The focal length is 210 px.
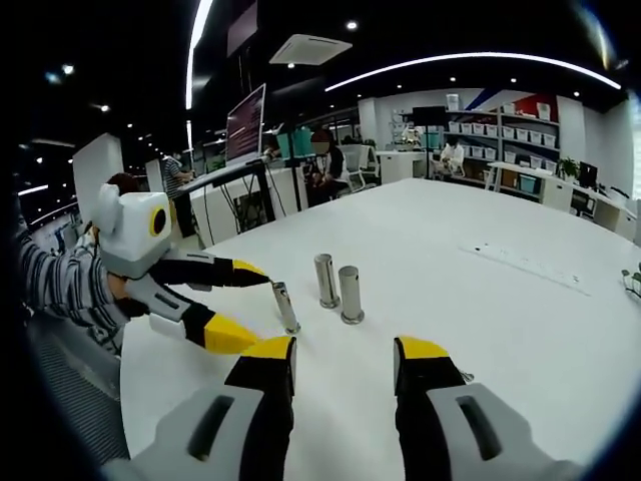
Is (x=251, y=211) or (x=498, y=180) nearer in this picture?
(x=251, y=211)

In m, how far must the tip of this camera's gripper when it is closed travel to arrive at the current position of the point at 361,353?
0.07

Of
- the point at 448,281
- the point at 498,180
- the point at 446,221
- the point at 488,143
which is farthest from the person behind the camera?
the point at 488,143

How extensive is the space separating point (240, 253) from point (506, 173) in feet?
15.62

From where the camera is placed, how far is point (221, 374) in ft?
0.54

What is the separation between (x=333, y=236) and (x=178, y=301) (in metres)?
0.33

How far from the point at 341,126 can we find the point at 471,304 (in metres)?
6.37

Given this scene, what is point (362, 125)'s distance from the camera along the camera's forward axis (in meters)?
5.39

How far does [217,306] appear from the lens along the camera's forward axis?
10.40 inches

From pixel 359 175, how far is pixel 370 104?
4.15 m

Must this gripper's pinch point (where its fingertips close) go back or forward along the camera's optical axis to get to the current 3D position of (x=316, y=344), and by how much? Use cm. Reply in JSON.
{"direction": "forward", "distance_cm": 7.5}

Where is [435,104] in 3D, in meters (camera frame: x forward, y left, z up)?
(4.030, -2.543, 3.532)

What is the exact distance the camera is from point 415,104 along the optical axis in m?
4.37

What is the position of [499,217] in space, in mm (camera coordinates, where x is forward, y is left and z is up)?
(442, -445, 73)

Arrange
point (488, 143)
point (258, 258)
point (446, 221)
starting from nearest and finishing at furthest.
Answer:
point (258, 258) → point (446, 221) → point (488, 143)

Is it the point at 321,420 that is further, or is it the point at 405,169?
the point at 405,169

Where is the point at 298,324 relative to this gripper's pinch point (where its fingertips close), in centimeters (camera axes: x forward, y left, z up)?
(10.2, 4.4, -2.8)

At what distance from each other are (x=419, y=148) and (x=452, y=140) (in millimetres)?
1295

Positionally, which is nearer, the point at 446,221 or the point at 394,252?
the point at 394,252

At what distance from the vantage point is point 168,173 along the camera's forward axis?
2399 millimetres

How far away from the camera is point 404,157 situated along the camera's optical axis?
3005 mm

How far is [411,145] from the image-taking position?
371.3 centimetres

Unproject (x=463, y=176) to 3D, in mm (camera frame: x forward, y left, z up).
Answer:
(3226, -2364, 1251)

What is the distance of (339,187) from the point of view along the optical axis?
2275mm

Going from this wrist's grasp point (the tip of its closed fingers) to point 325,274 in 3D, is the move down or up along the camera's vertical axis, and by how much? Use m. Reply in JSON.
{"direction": "up", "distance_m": 0.030}

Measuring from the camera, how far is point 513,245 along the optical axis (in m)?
0.31

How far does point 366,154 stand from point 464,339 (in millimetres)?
3217
